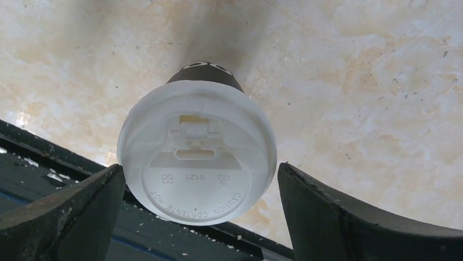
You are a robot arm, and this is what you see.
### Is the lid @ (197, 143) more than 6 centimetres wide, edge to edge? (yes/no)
Yes

